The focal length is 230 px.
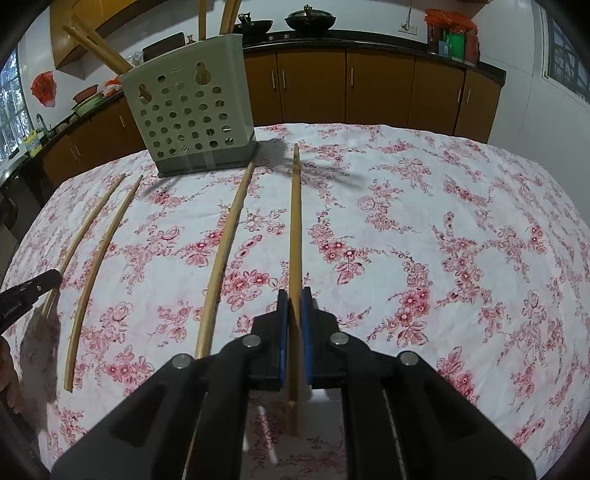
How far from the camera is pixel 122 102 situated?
1.020 meters

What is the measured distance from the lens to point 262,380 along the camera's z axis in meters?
0.065

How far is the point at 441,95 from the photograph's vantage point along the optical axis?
982mm

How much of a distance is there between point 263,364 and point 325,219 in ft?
0.416

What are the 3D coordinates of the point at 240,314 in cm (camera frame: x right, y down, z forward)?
(-3.2, 4.4, 12.9)

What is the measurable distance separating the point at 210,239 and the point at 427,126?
5.188ft

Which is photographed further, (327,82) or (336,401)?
(327,82)

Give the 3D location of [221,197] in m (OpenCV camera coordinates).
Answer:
(-0.068, -0.041, 0.205)

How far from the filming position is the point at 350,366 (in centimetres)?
6.6

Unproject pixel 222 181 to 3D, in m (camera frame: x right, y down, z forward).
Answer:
(-0.074, -0.061, 0.223)

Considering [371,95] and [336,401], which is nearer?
[336,401]

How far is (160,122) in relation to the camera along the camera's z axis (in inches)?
7.47

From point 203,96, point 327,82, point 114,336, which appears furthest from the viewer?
point 327,82

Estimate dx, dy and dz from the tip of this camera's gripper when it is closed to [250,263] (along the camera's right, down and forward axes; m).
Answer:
(-0.030, -0.021, 0.024)

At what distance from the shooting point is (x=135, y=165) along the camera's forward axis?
0.289 m

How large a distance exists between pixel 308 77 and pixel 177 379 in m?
1.372

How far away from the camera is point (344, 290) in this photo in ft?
0.443

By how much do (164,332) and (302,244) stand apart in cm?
11.4

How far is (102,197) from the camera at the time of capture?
0.245m

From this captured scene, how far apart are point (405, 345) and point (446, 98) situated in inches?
63.02

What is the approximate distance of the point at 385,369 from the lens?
0.067m

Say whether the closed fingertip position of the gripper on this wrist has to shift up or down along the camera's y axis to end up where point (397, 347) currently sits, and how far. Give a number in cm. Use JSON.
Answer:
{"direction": "down", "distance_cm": 2.3}

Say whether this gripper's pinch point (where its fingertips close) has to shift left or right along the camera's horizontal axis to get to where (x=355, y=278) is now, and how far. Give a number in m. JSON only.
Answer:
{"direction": "right", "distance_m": 0.039}

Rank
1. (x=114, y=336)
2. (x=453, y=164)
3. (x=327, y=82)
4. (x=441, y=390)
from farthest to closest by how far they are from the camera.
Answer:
(x=327, y=82)
(x=453, y=164)
(x=114, y=336)
(x=441, y=390)

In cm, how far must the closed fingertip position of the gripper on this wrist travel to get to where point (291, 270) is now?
2.4

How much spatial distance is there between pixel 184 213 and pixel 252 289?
0.358 feet
